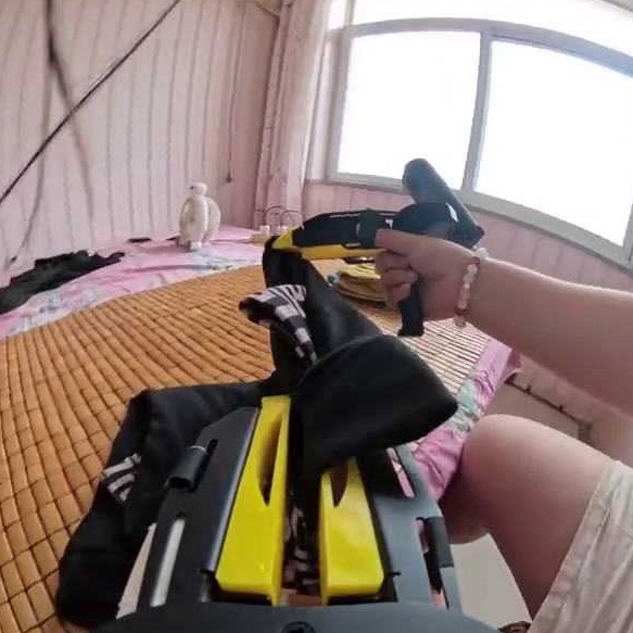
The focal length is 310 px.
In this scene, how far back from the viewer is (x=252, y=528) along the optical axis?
0.060 meters

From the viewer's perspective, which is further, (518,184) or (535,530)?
(518,184)

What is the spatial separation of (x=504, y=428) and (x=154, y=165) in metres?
2.305

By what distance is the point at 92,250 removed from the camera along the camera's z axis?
5.178ft

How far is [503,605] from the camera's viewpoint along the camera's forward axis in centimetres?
53.9

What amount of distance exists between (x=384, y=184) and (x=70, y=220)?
2.075 metres

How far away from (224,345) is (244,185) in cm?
217.1

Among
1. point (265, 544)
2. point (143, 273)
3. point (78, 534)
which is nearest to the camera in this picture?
point (265, 544)

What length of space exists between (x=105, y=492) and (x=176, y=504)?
30.6 centimetres

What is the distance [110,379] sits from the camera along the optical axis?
454 millimetres

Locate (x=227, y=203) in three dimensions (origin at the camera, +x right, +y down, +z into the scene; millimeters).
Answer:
(-687, -922, 2348)

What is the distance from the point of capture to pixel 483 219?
5.556 feet

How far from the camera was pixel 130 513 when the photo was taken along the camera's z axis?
0.738ft

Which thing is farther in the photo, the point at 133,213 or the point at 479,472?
the point at 133,213

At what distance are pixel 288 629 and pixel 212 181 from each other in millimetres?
2540

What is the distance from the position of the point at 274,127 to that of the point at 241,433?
2.609 m

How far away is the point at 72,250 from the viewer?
154.7 cm

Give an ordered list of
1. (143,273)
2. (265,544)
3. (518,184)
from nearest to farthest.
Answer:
1. (265,544)
2. (143,273)
3. (518,184)

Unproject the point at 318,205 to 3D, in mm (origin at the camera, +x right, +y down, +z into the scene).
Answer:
(19, -867, 2355)

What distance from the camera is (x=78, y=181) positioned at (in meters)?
1.451

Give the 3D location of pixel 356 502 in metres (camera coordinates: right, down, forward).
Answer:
(0.011, 0.049, 0.070)

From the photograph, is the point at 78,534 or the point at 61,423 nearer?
the point at 78,534

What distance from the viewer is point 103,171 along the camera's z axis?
1.554m
